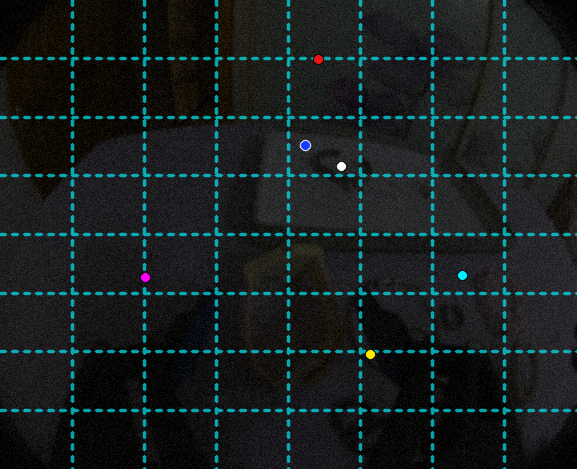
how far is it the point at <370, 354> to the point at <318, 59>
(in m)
0.667
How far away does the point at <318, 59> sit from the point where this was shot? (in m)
0.470
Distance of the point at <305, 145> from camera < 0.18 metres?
No.
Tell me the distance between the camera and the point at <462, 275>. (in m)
0.155
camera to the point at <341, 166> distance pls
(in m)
0.248
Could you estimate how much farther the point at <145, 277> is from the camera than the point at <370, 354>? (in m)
0.025
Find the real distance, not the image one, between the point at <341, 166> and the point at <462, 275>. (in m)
0.179
